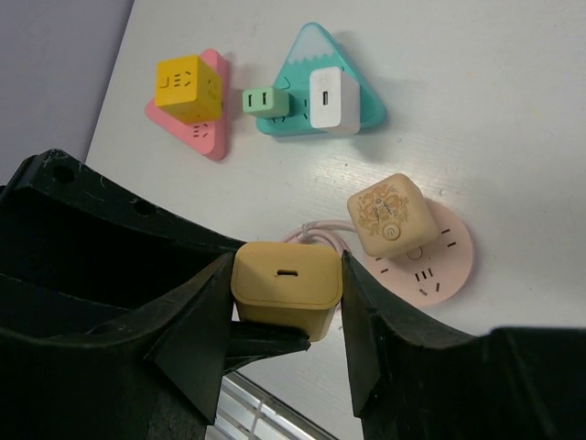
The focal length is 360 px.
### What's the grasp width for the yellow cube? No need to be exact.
Roughly 83 millimetres

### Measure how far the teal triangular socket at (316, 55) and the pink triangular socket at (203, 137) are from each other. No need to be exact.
Roughly 182 millimetres

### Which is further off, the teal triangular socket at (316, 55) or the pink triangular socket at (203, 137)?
The pink triangular socket

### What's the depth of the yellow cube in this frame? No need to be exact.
Roughly 421 millimetres

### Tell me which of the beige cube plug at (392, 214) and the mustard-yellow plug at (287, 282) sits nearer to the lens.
The mustard-yellow plug

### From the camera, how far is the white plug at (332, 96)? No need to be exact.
Roughly 329 millimetres

